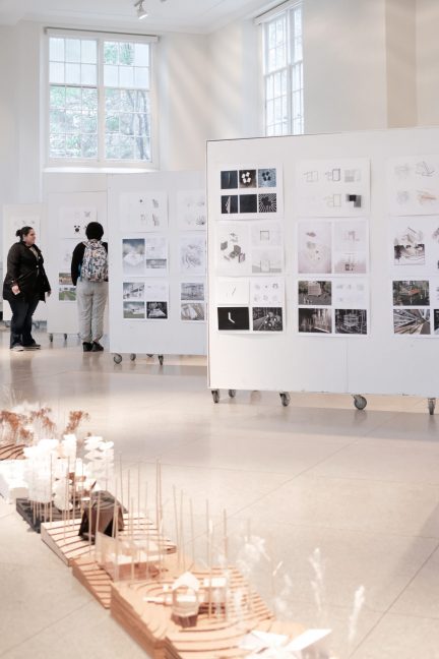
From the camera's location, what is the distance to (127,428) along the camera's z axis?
796 cm

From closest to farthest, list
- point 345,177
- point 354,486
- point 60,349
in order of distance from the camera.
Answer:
point 354,486 < point 345,177 < point 60,349

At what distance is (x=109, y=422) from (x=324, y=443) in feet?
6.56

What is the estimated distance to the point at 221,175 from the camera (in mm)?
8781

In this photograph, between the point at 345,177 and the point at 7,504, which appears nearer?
the point at 7,504

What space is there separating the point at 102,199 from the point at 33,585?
12661mm

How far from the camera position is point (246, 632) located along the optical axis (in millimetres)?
3277

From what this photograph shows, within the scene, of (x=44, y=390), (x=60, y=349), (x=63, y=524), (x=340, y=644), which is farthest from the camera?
(x=60, y=349)

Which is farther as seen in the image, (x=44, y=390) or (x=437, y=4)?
(x=437, y=4)

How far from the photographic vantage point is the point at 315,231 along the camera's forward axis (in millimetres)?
8523

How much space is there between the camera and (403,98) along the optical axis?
17.6m

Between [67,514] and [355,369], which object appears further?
[355,369]

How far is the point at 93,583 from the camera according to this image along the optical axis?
401cm

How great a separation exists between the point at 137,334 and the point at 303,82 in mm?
9137

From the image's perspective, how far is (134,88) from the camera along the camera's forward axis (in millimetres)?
24203

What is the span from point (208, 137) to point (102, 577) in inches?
801

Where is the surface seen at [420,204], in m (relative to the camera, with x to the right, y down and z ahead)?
(1.68, -1.04, 8.15)

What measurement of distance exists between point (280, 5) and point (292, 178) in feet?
44.9

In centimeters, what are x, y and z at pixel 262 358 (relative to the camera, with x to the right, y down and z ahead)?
(39, 26, 879)

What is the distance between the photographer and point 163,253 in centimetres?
1232

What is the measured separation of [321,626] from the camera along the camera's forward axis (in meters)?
3.57

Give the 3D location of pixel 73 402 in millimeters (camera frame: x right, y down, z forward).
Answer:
(-1417, 706, 9484)

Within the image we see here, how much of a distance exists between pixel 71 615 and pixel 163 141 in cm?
2098
